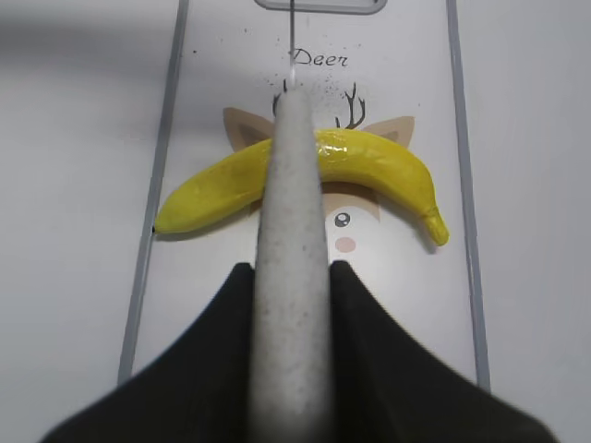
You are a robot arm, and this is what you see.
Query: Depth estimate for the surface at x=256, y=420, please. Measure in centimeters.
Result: 8.8cm
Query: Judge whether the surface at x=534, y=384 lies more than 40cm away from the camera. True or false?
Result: false
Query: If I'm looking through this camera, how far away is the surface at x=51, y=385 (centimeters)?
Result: 27.9cm
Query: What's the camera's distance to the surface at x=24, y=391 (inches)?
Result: 10.9in
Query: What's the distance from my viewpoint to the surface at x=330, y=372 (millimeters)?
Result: 93mm
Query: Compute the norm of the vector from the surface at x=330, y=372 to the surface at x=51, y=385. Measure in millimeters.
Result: 255mm
